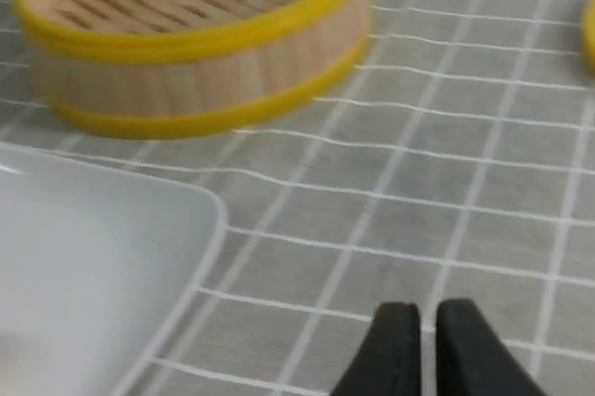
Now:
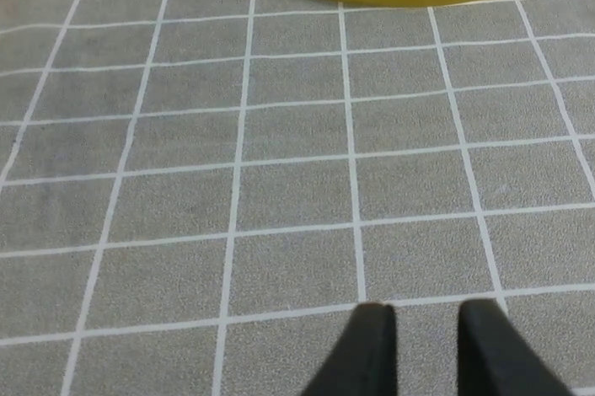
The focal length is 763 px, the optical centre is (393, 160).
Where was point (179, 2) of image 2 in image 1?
[520, 102]
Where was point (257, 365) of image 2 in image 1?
out of view
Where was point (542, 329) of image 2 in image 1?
out of view
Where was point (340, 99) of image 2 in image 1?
out of view
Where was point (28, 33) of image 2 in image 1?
[389, 109]
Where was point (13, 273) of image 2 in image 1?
[351, 330]
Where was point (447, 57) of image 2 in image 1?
out of view
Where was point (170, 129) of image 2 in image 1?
[496, 227]
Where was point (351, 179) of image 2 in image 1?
out of view
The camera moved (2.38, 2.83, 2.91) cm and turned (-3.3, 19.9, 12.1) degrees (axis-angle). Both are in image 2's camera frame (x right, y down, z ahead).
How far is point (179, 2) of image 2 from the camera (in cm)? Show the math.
Same point in image 1: (520, 102)
Lens distortion: small
Corrected for the turn = (520, 102) rotated by (3.3, -19.9, -12.1) degrees = (234, 60)
Shift in y = 60 - 2 = 58 px
Pixels from centre = 60 - 160 = -100 px
Depth = (focal length * move down - pixels from centre * move ahead) / shift = (763 * 2.83 - (-100) * 2.91) / 58 = (2159.29 - (-291)) / 58 = 2450.29 / 58 = 42.2 cm
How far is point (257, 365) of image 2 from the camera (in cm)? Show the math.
Same point in image 1: out of view, so can't triangulate
Depth by eye ~ 25.2 cm
